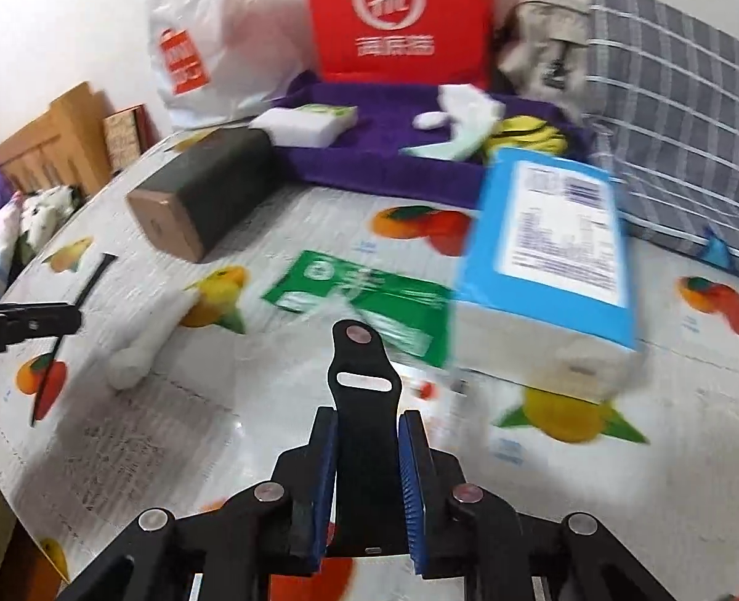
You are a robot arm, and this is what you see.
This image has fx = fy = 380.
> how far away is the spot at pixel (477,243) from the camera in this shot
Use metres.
0.18 m
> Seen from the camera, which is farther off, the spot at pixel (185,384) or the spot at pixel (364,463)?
The spot at pixel (185,384)
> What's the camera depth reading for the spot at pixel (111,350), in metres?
0.23 m
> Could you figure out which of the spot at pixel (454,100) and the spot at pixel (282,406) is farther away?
The spot at pixel (454,100)
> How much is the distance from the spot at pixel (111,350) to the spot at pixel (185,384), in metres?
0.08 m
